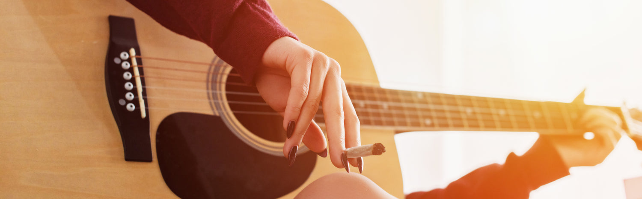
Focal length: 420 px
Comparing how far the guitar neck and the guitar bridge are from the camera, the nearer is the guitar bridge.
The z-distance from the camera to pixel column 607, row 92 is 84 cm.
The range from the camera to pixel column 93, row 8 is 43 cm.
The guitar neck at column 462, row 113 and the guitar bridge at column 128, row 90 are 44 cm apart.
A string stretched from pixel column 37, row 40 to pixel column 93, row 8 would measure 6 cm.
